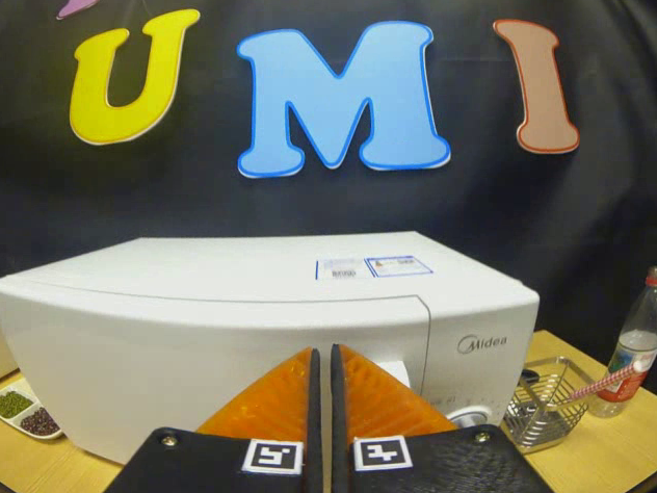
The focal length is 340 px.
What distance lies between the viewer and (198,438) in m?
0.07

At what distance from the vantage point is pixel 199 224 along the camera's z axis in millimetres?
525

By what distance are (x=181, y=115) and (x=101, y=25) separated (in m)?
0.41

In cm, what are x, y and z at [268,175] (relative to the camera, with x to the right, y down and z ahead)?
(-9.1, -12.4, 50.2)

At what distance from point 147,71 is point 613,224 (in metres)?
0.94

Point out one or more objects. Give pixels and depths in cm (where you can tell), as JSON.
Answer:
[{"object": "small wire basket", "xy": [545, 403]}, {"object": "microwave", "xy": [231, 328], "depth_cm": 16.3}, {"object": "clear plastic bottle", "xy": [638, 343]}, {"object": "small white two-compartment dish", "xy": [24, 413]}, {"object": "light wooden desk", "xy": [615, 452]}]

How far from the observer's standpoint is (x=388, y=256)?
0.975 feet

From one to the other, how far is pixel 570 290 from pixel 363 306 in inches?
22.22

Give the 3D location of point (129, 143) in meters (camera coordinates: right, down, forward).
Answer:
(-0.356, -0.203, 0.504)

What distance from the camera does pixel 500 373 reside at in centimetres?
17.7

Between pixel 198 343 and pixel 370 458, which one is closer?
pixel 370 458

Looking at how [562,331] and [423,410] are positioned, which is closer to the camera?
[423,410]

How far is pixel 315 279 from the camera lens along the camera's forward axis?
233mm

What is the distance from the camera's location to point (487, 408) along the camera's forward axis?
183 millimetres

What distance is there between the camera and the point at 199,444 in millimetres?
72

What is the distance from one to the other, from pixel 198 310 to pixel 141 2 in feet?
2.54

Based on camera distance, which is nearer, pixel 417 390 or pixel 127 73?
pixel 417 390

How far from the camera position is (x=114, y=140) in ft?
1.65
